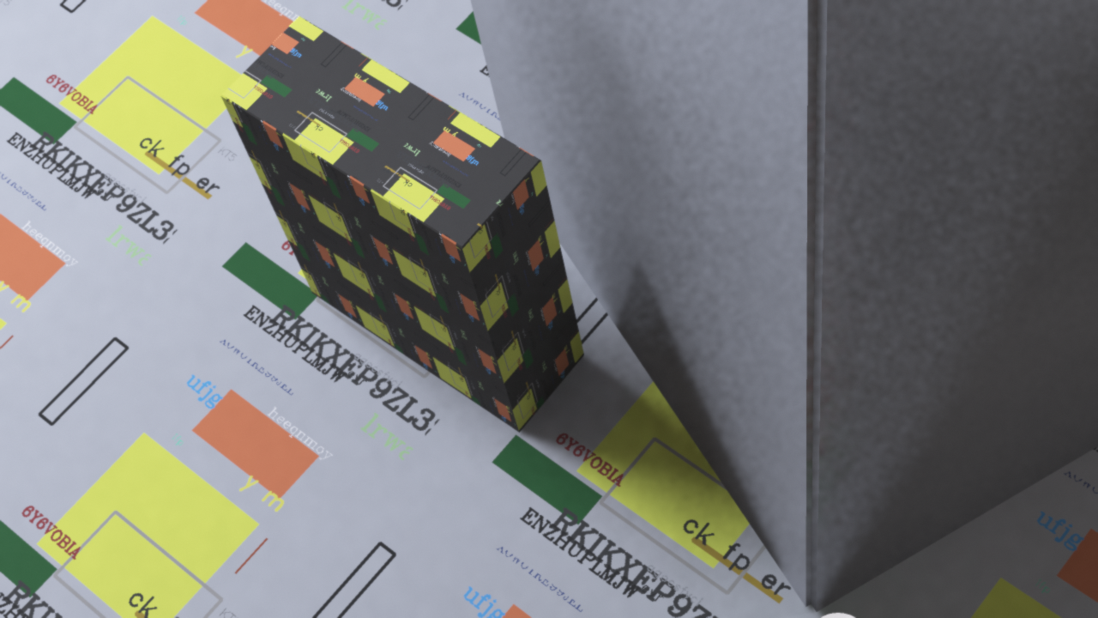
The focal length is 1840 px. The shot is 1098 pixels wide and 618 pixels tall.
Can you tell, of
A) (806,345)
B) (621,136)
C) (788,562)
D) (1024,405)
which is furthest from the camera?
(788,562)

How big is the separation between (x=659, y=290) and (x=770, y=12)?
0.38 meters

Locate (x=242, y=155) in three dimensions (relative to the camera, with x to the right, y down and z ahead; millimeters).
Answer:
(-209, -104, 1255)

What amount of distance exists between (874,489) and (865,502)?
11 millimetres

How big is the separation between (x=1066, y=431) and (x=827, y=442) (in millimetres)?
231

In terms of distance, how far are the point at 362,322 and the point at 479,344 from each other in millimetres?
149

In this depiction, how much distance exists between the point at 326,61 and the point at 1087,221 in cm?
42.0

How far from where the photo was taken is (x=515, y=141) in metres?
1.16

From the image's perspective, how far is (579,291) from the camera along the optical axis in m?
1.17

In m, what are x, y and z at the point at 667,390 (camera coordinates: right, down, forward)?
(0.071, 0.049, 1.106)

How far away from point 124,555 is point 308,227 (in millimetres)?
231

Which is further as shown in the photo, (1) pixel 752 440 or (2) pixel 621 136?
(1) pixel 752 440

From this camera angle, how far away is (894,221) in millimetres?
715

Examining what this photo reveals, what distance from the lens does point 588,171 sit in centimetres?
100.0

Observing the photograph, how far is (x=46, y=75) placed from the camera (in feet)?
4.30

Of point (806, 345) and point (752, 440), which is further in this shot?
point (752, 440)

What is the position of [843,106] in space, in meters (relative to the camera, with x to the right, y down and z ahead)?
(0.100, -0.069, 0.628)

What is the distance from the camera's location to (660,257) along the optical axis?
947 millimetres

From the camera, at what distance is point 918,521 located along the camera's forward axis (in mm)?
1016

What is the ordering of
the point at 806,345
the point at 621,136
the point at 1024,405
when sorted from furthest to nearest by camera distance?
the point at 1024,405 → the point at 621,136 → the point at 806,345

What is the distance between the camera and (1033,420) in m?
0.98

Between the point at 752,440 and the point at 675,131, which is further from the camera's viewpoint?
the point at 752,440

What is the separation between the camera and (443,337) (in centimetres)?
107.9
